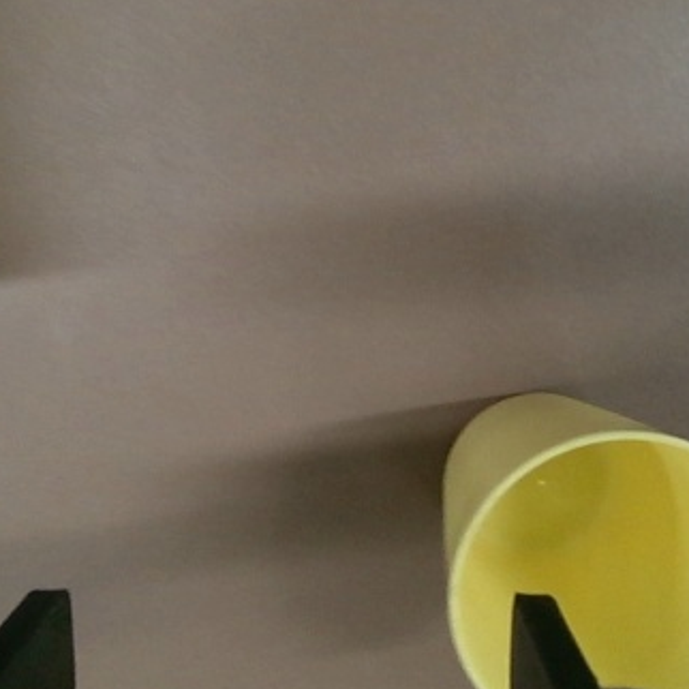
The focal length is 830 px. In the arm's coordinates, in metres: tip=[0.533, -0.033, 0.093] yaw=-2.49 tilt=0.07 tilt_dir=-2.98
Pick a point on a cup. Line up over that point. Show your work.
Cup: pixel (604, 514)
Going straight down, the gripper lands at: (291, 499)
Gap right in the picture ≈ 0.098 m
Gap up in the picture ≈ -0.007 m
Picture right, in the arm's axes = (cos(yaw), sin(yaw)) = (cos(-2.49), sin(-2.49)) = (-0.795, -0.606)
Picture up, in the arm's axes = (-sin(yaw), cos(yaw)) = (0.606, -0.795)
Move = gap right × picture right + gap up × picture up = 0.098 × (-0.795, -0.606) + (-0.007) × (0.606, -0.795) = (-0.082, -0.054) m
Target = tip + move = (0.533, -0.033) + (-0.082, -0.054) = (0.451, -0.087) m
Distance to move = √((-0.082)² + (-0.054)²) = 0.098 m
Already lined up (within 0.02 m)? 0.098 ≥ 0.02, so no
